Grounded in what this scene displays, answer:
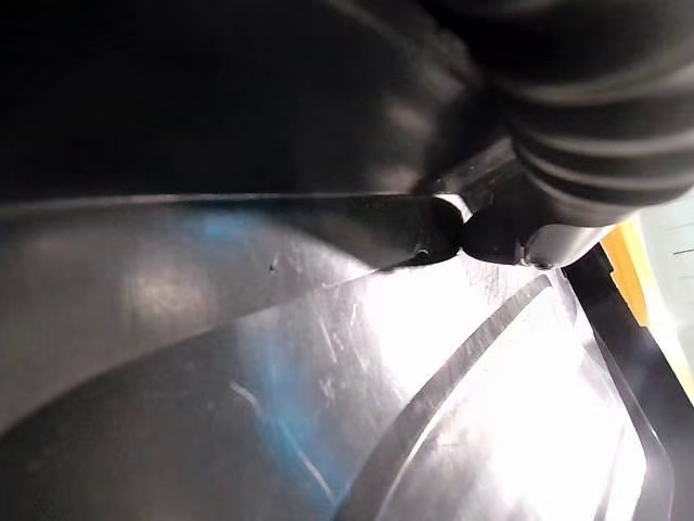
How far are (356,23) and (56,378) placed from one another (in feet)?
0.326

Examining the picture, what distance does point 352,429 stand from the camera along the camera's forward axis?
0.320 ft

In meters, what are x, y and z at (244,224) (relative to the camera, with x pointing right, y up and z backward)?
(-0.037, 0.016, -0.108)

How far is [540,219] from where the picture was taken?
9.2 cm

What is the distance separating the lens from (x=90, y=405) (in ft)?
0.252

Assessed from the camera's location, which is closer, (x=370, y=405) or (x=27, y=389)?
(x=27, y=389)

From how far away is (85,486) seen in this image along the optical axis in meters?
0.070

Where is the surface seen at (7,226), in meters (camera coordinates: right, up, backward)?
(-0.078, 0.010, -0.072)

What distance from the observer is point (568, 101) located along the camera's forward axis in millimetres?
39

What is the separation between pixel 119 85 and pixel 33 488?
0.270ft

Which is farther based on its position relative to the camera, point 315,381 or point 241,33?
point 315,381

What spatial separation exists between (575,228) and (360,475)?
8.6cm

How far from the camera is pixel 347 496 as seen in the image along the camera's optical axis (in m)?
0.082

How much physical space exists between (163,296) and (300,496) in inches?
2.44

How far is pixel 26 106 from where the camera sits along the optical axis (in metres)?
0.060

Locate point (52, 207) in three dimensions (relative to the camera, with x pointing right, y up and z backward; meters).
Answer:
(-0.074, 0.016, -0.079)

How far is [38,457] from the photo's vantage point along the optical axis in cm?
6.8

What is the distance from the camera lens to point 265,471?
0.082 meters

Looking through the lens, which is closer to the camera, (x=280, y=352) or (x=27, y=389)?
(x=27, y=389)

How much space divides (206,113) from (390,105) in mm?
44

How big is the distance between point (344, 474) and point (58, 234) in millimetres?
93
